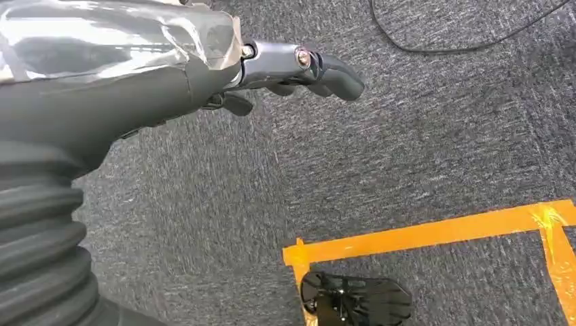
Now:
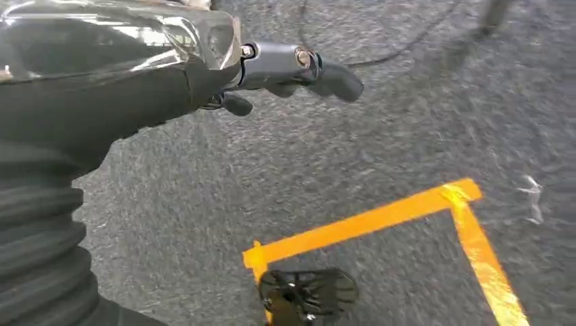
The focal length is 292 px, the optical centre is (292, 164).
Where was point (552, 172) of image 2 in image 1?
out of view
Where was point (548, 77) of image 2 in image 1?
out of view
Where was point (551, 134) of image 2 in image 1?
out of view
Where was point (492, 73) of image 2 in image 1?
out of view
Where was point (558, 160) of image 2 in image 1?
out of view
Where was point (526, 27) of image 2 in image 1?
out of view
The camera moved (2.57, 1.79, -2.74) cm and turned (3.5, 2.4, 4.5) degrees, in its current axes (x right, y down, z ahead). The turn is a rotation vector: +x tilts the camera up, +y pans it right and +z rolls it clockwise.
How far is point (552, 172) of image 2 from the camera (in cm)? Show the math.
Match in image 1: out of view, so can't triangulate
Depth ≈ 46.1 cm
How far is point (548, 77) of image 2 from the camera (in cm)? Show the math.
Match in image 1: out of view, so can't triangulate
Depth ≈ 47.3 cm
